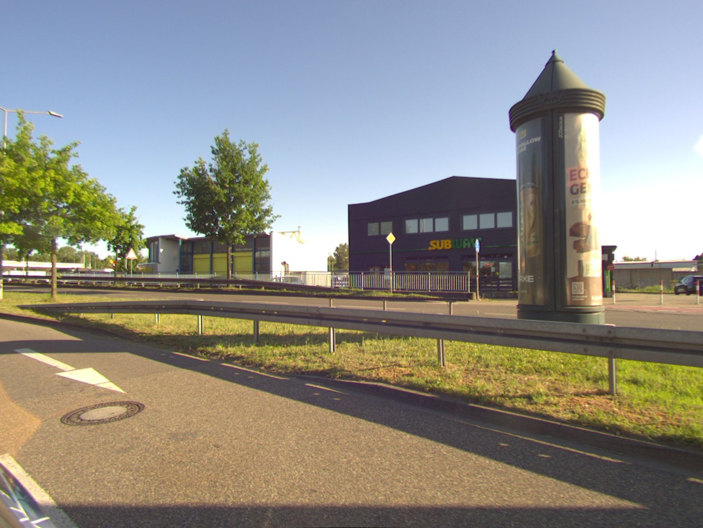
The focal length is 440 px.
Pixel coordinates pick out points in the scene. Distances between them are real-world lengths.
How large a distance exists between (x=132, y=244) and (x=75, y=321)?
2406 cm

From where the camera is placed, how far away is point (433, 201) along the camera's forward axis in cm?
3267

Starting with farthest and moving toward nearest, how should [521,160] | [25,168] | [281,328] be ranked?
[25,168] → [281,328] → [521,160]

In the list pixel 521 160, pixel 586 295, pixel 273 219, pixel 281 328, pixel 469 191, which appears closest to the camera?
pixel 586 295

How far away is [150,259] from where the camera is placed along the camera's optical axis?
53.0 meters

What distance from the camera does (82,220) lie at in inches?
784

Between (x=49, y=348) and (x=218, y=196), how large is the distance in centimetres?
1935

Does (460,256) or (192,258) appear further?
(192,258)

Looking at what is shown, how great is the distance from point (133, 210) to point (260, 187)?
13.1 meters

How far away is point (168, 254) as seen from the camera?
51.2m

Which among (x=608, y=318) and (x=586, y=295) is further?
(x=586, y=295)

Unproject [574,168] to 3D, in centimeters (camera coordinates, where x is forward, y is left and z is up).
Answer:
(781, -399, 166)

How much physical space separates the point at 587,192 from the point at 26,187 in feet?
66.8

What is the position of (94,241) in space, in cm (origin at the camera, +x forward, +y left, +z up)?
(1911, 1118, 96)

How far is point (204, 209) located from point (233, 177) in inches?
108

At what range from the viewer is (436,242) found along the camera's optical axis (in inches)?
1269

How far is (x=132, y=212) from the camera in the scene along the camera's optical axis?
35.2 m

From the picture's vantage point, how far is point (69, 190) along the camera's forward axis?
58.7ft

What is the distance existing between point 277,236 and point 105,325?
40652 millimetres

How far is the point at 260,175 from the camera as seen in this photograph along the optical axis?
28.9 metres

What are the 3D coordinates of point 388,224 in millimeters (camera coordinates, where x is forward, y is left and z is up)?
(34568, -2912, 3038)

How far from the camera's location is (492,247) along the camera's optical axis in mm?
30360

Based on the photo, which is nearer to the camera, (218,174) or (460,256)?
(218,174)
